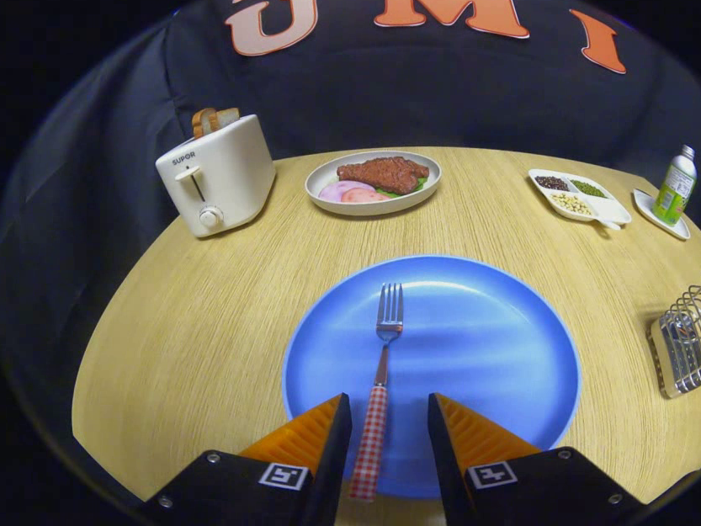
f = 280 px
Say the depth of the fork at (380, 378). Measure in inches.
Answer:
6.4 in.
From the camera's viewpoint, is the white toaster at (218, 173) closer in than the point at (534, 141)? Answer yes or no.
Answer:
Yes.
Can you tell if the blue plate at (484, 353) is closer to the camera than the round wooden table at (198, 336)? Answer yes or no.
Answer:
Yes.
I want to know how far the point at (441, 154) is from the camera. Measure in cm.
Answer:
49.7 cm.
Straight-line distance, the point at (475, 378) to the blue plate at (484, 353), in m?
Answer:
0.024 m.
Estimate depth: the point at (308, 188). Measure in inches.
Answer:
15.3 in.
